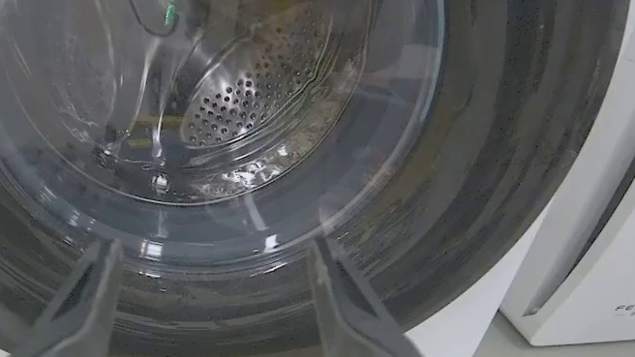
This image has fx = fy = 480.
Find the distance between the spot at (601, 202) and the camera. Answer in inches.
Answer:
30 inches.
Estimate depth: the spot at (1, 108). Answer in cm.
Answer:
28 centimeters.
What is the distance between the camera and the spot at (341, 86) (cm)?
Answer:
36 centimeters.
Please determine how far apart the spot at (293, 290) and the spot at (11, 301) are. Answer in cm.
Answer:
21 centimeters.
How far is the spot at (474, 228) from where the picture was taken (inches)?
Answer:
14 inches.
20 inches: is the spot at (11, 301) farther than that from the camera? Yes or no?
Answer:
No.
